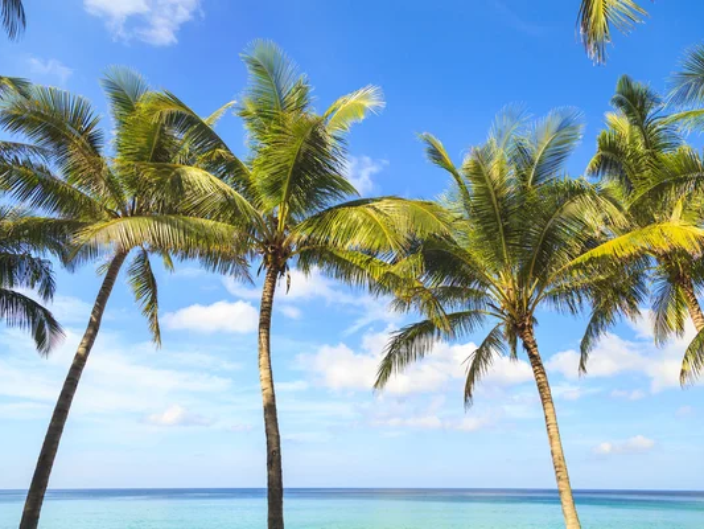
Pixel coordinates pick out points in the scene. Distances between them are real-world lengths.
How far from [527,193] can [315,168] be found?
14.3ft

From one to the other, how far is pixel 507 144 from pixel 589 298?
13.0 feet

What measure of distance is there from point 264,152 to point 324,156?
105 centimetres

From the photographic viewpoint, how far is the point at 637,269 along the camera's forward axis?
42.7ft

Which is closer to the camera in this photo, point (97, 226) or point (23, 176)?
point (97, 226)

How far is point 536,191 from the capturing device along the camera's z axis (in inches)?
461

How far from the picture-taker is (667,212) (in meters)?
11.4

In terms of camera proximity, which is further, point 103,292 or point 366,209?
point 103,292

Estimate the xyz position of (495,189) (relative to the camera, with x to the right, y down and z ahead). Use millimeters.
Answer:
(2856, -1480, 11509)

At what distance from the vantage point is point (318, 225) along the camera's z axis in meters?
10.4

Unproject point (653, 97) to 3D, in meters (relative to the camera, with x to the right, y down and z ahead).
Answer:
(6.94, -3.85, 13.30)

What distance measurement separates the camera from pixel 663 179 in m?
7.69

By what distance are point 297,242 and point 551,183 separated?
5.27m

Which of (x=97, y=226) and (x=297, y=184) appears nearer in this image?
(x=97, y=226)

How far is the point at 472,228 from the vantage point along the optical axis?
12001 millimetres

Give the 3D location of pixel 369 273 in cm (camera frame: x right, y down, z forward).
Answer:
(32, 16, 1076)

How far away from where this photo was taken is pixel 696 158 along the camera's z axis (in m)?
7.51

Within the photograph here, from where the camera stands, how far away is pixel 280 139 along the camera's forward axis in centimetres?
1014

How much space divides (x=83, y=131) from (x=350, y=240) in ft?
20.1

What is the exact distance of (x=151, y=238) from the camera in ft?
30.0

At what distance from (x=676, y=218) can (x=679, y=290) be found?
319 centimetres
